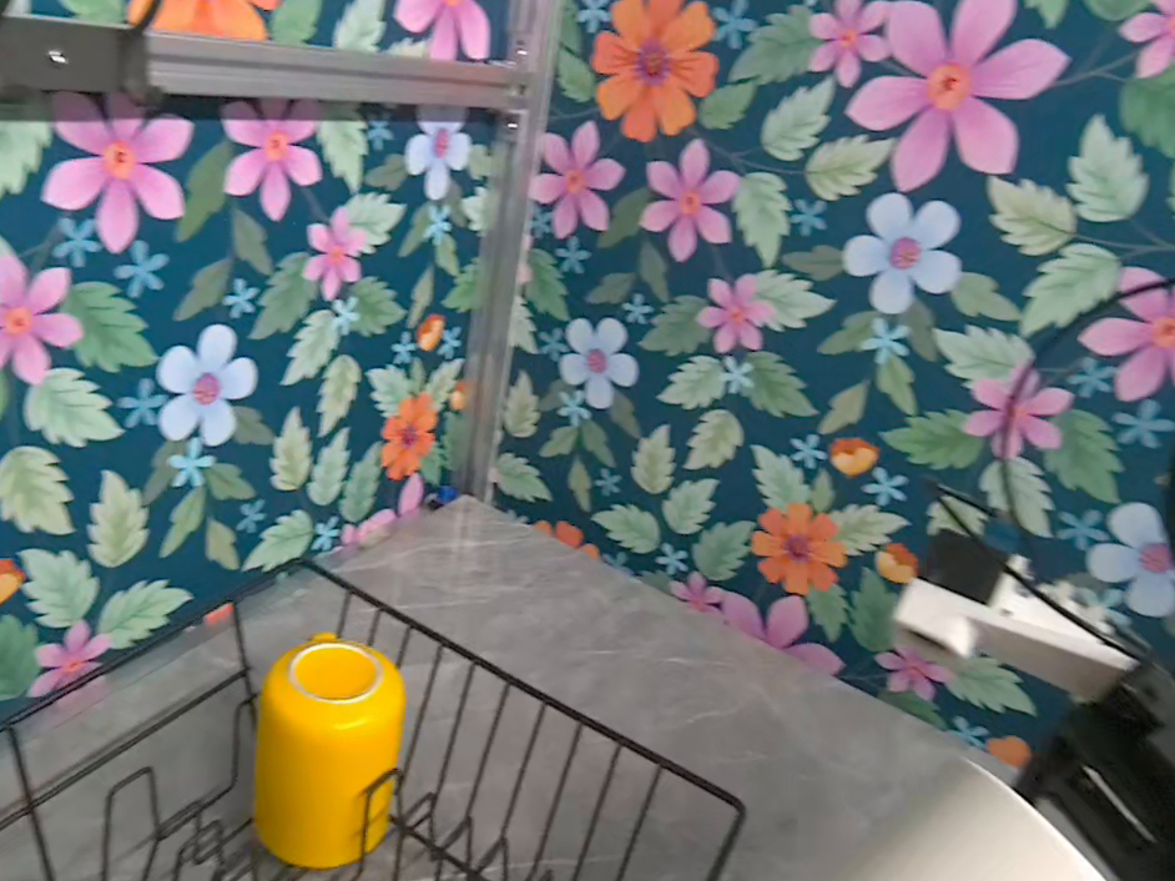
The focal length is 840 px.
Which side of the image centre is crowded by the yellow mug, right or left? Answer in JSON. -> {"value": "left"}
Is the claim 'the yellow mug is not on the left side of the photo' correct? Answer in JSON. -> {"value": "no"}
